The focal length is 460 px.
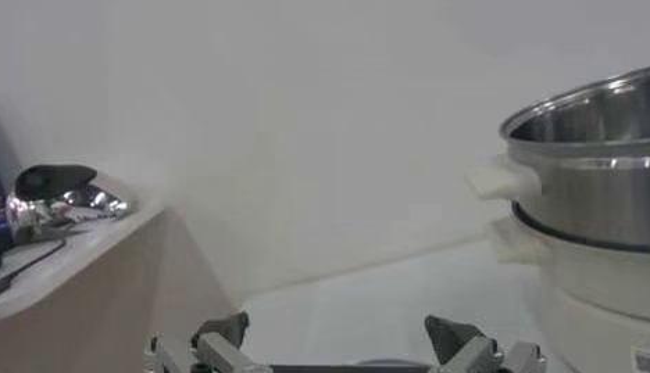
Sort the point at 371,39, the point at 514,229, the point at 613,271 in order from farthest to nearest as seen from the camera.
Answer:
the point at 371,39 → the point at 514,229 → the point at 613,271

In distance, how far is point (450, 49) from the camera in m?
0.69

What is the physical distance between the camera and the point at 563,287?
0.38m

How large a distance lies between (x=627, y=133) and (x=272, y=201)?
497mm

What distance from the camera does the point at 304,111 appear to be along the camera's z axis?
723 millimetres

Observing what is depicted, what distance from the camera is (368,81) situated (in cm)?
70.6

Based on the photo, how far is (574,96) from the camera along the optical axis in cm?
47.3

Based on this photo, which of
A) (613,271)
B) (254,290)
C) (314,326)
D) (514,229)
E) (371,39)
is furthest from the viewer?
(254,290)

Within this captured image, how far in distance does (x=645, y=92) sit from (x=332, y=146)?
0.41 m

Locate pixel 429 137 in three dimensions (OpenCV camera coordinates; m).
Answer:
(0.163, -0.075, 0.720)

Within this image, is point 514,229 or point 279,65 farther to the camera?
point 279,65

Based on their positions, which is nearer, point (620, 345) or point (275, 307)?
point (620, 345)

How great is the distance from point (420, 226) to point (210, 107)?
0.39 meters

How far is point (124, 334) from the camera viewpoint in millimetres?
835

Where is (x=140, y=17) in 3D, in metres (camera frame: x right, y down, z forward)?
(-0.282, -0.258, 0.708)

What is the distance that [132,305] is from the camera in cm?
81.9

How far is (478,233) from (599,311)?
0.41 meters

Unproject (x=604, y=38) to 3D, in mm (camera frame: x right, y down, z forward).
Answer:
(403, -213, 668)

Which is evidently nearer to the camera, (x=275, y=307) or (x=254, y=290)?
(x=275, y=307)

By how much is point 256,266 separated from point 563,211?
0.55 metres

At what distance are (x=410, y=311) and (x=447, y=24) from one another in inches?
16.39

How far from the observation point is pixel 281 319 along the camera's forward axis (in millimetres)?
680

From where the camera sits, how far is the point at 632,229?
29.5 cm
